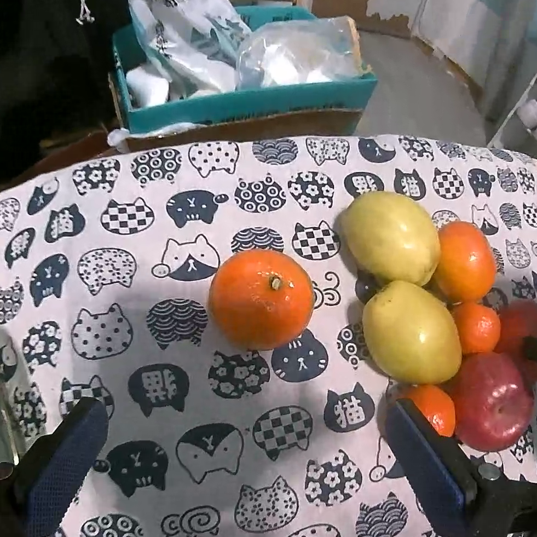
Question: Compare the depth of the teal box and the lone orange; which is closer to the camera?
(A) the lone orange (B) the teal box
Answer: (A) the lone orange

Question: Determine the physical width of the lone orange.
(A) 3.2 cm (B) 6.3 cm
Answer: (B) 6.3 cm

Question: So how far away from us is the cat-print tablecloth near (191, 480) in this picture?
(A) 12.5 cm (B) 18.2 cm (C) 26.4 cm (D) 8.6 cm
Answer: (B) 18.2 cm

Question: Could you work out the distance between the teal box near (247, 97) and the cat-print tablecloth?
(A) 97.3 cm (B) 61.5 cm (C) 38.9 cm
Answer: (C) 38.9 cm

